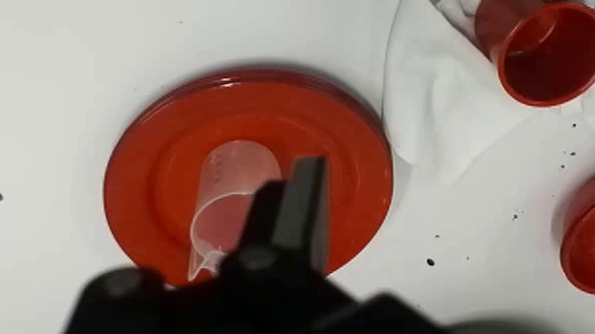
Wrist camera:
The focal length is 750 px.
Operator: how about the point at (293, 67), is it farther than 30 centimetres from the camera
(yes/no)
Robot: Yes.
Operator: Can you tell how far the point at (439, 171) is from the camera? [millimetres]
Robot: 722 millimetres.
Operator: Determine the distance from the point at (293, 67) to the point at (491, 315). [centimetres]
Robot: 44.2 centimetres.
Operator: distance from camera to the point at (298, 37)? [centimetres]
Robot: 61.7 centimetres.
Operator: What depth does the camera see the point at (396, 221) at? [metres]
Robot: 0.781 metres.
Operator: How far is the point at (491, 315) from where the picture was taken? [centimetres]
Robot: 89.9 centimetres.
